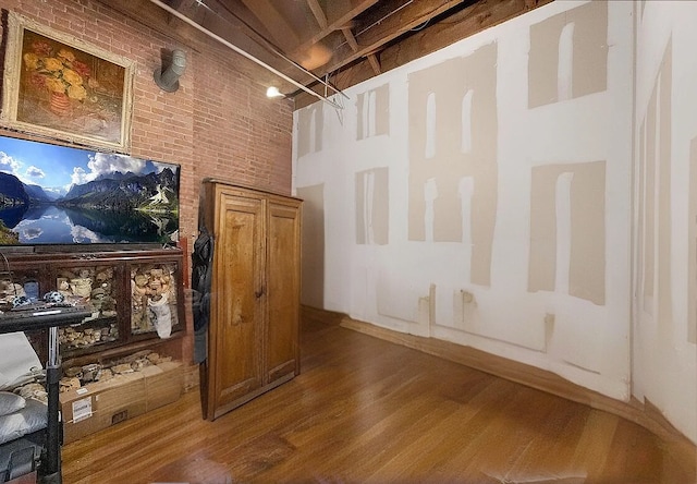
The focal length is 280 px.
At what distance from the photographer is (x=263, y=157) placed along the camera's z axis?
10.6 ft

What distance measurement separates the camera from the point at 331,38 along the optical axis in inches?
107

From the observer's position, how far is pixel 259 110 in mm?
3004

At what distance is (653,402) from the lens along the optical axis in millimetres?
1592

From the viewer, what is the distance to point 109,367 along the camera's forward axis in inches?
77.5

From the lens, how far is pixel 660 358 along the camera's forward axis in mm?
1440

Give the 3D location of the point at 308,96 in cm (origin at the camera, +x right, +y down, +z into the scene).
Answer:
(-49, -178, 348)

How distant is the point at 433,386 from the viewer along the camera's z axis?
232 centimetres

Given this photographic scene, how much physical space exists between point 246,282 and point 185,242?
57 centimetres

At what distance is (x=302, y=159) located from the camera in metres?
3.82

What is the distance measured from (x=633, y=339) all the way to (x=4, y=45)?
421cm

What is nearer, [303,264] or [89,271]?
[89,271]

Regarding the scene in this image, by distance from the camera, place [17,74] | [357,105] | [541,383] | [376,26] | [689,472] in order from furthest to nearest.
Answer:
[357,105] → [376,26] → [541,383] → [17,74] → [689,472]

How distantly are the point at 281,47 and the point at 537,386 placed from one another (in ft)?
11.7

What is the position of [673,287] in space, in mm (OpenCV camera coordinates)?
(1435, 200, 1257)

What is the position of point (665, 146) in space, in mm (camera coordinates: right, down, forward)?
(1516, -455, 1359)

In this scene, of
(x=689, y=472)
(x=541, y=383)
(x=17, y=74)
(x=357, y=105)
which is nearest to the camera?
(x=689, y=472)

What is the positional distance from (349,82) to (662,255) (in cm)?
317

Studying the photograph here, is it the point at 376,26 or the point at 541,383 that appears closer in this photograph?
the point at 541,383

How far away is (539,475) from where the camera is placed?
144cm

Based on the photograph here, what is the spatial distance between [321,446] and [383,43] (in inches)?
133

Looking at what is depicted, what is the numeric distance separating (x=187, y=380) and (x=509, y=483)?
84.6 inches

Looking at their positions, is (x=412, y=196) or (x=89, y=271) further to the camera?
(x=412, y=196)
